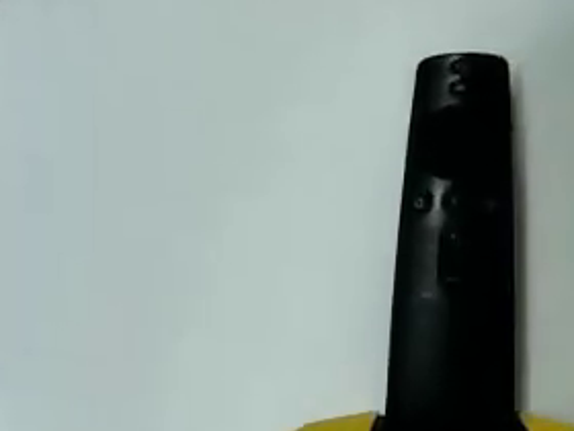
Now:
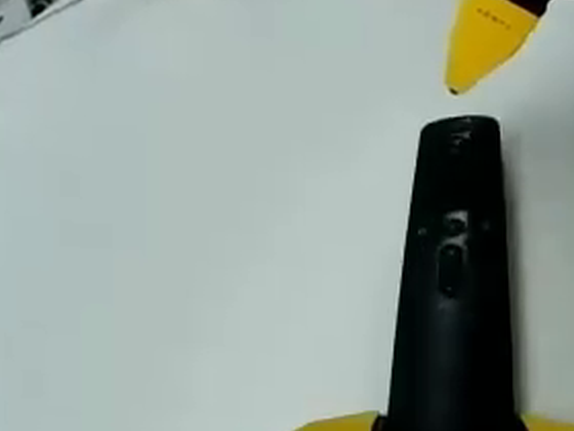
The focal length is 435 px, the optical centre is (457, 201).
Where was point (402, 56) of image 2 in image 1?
out of view
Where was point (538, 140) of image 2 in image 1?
[565, 52]
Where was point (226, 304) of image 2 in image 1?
[252, 277]
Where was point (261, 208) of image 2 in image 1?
[271, 160]
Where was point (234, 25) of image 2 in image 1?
out of view
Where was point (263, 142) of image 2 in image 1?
[261, 81]
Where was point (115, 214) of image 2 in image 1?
[116, 191]
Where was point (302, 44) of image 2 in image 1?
out of view
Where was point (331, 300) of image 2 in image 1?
[363, 259]
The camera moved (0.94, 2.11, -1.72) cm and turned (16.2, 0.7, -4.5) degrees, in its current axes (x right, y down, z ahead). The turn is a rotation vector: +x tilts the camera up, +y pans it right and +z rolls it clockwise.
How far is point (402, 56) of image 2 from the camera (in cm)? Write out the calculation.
In image 1: out of view, so can't triangulate
Estimated depth ≈ 26.7 cm
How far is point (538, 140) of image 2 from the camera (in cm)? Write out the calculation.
In image 1: (565, 52)
Lens distortion: too large to triangulate
Estimated depth ≈ 21.2 cm
